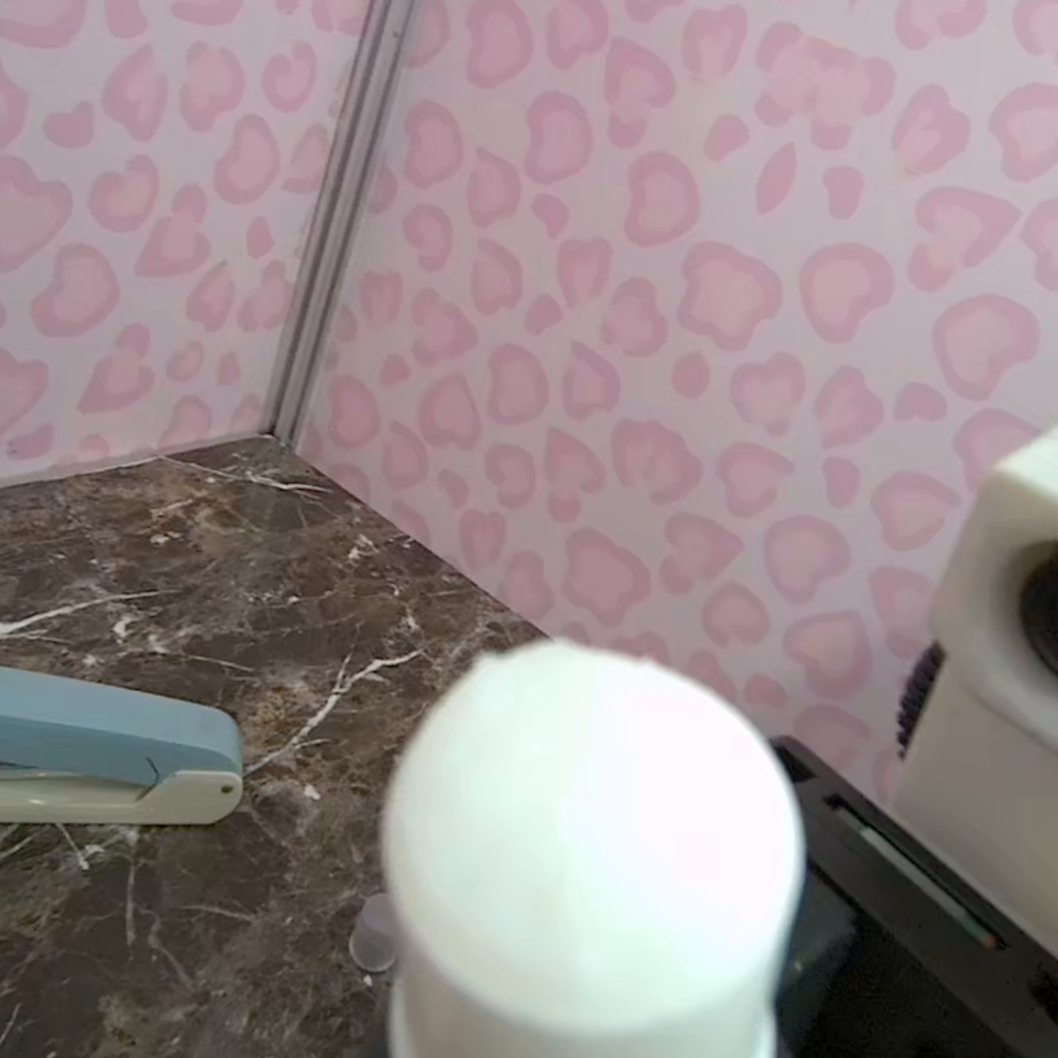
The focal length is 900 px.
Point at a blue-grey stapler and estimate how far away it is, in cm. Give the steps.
Position in the image: (73, 751)
Edges: (74, 823), (79, 680)
Size in pixels = sqrt((79 - 74)^2 + (823 - 680)^2) = 143 px
True size ≈ 7.0 cm
Distance from the camera = focal length * true size / size in pixels = 900 * 7.0 / 143 = 44.1 cm
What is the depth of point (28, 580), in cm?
59.9
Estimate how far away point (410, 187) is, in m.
0.86
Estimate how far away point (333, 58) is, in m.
0.80
